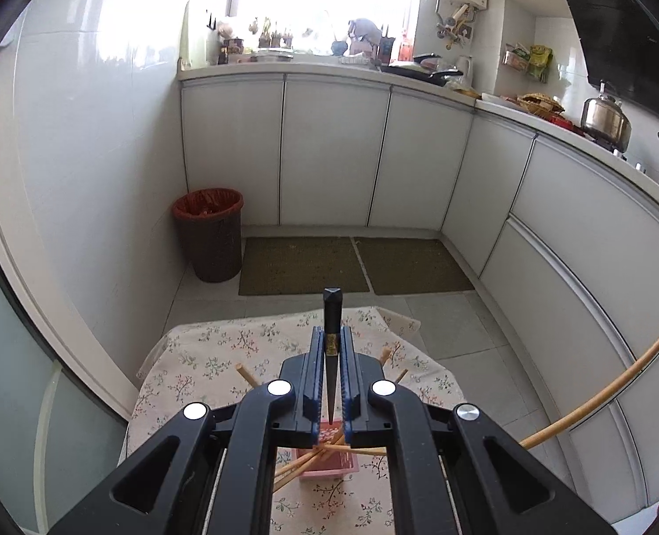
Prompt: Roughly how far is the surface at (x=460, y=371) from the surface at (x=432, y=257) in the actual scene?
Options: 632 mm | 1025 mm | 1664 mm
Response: 632 mm

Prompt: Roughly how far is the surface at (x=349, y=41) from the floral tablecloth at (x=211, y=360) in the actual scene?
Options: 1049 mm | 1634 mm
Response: 1634 mm

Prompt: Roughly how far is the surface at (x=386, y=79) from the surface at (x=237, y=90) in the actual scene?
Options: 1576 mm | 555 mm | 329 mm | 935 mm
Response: 555 mm

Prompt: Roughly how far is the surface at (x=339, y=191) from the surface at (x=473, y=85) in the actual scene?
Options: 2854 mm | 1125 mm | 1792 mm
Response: 1125 mm

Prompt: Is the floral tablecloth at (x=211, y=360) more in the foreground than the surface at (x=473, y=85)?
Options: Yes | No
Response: Yes

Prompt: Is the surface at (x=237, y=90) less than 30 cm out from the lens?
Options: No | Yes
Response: No

